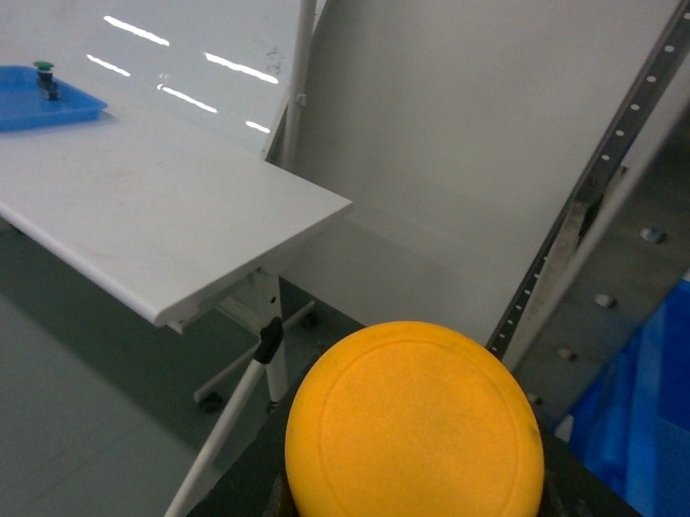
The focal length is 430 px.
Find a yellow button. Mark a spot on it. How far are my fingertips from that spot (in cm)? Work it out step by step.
Where the fingertips would meet: at (390, 363), depth ≈ 10.1 cm
Yellow button: at (411, 424), depth ≈ 6.7 cm
Ahead = object depth - fingertip depth = 6.7 - 10.1 = -3.4 cm
Right of the fingertips ≈ 0.0 cm
Down from the fingertips ≈ 0.2 cm
Straight-line distance = √(ahead² + right² + down²) = √((-3.4)² + 0.0² + 0.2²) = 3.4 cm
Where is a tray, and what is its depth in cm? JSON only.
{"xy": [66, 112], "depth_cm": 89.9}
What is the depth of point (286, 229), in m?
0.766
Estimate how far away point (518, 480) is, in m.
0.064
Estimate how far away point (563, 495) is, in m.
0.060
